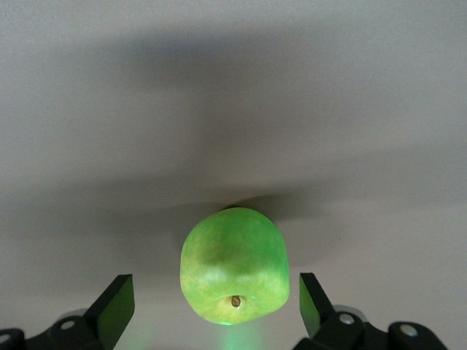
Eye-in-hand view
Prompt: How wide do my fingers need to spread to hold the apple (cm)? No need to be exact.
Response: 8

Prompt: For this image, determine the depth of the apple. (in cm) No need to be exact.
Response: 18

